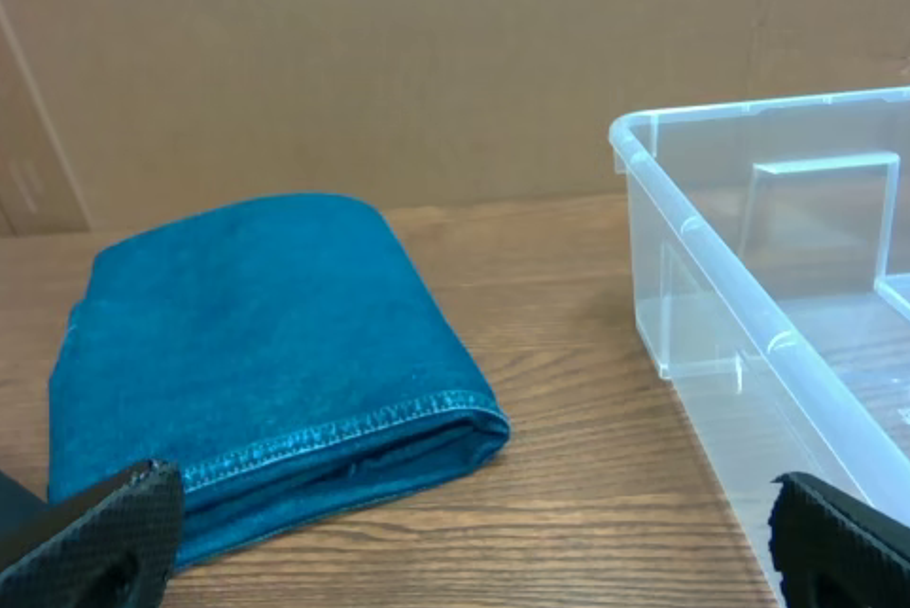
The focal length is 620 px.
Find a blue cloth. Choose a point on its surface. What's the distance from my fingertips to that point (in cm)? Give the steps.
Where the fingertips would meet: pixel (469, 496), depth ≈ 9.5 cm
Blue cloth: pixel (265, 364), depth ≈ 32.0 cm
Forward = object depth − fingertip depth = 32.0 − 9.5 = 22.5 cm
Right of the fingertips ≈ -10.8 cm
Down from the fingertips ≈ 1.1 cm
Total distance = √(forward² + right² + down²) = √(22.5² + (-10.8)² + 1.1²) = 25.0 cm
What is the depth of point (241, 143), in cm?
60.4
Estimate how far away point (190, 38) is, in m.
0.557
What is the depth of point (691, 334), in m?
0.295
